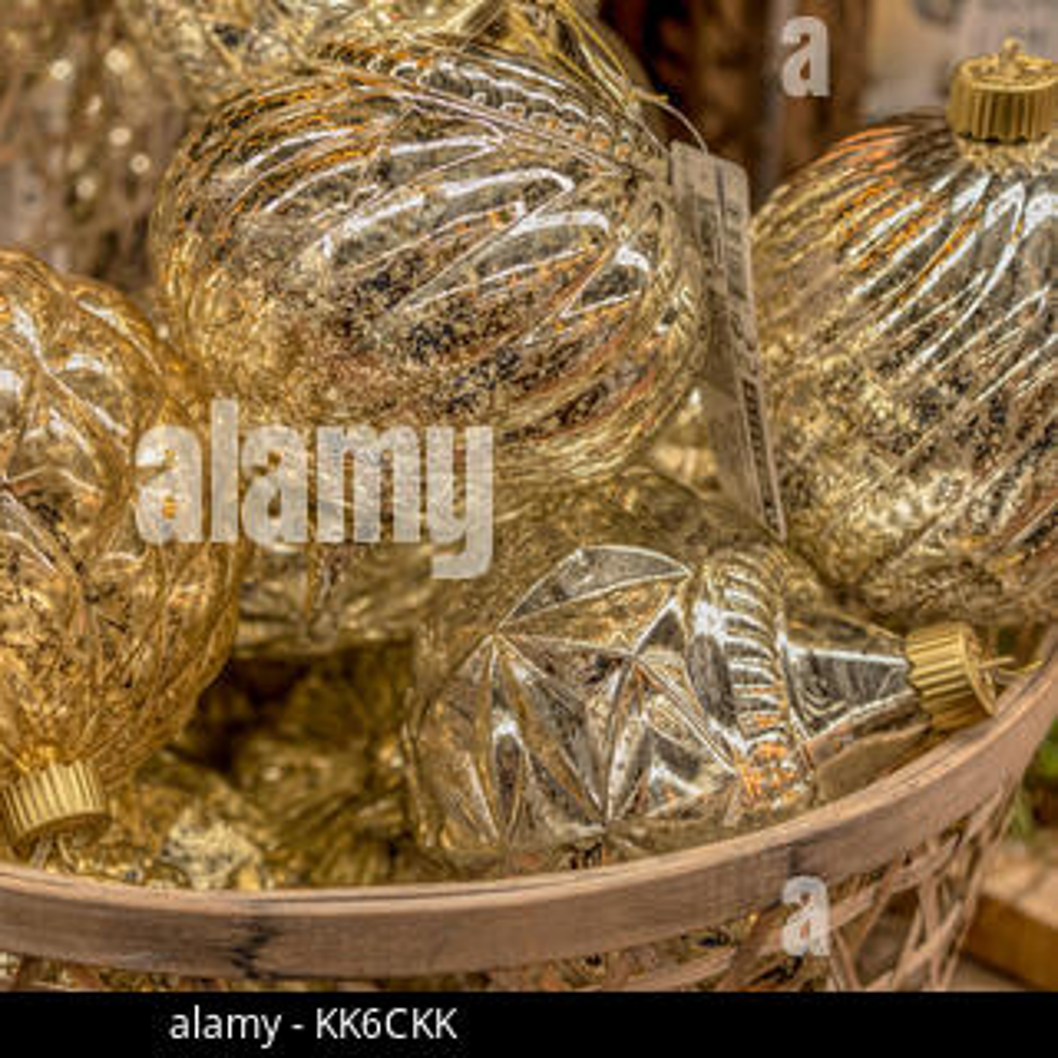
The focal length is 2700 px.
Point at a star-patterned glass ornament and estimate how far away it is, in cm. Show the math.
Pixel: (652, 689)
Edge pixels: (408, 729), (970, 649)
Size in pixels = sqrt((970 - 408)^2 + (729 - 649)^2) = 568 px
Actual size ≈ 11.9 cm
Distance = focal length * actual size / size in pixels = 2700 * 11.9 / 568 = 56.6 cm
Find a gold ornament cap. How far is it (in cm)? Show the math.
Pixel: (54, 805)
Edge pixels: (1, 821), (104, 791)
Size in pixels = sqrt((104 - 1)^2 + (821 - 791)^2) = 107 px
Actual size ≈ 2.2 cm
Distance = focal length * actual size / size in pixels = 2700 * 2.2 / 107 = 55.5 cm
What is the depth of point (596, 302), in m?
0.544
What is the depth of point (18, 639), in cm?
55.1
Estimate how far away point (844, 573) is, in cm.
58.9
